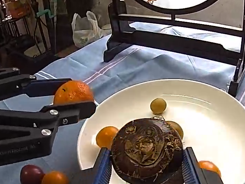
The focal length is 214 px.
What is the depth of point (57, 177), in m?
0.245
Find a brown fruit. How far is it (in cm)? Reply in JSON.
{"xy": [146, 152], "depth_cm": 11.1}
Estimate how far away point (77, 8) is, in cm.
148.4
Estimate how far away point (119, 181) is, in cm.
26.3
